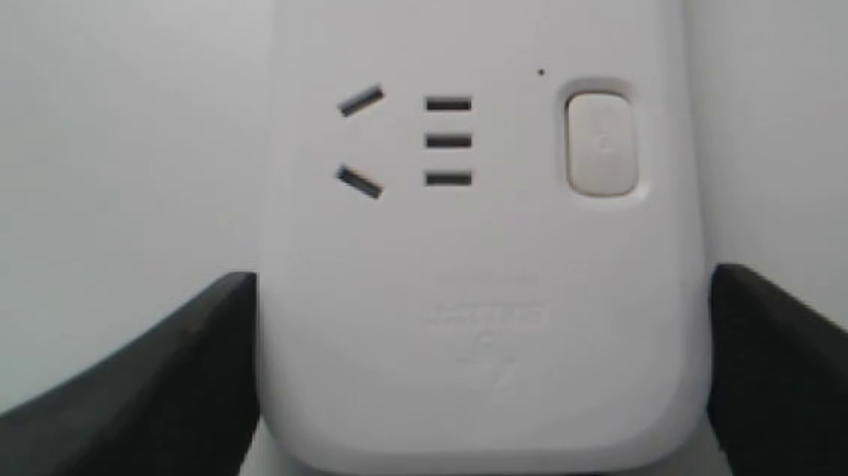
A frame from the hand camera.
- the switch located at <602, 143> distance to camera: 11.4 cm
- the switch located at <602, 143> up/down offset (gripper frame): up 3.4 cm
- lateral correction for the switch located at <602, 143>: right 1.8 cm
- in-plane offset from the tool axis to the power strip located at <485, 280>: left 0.1 cm; up 1.7 cm
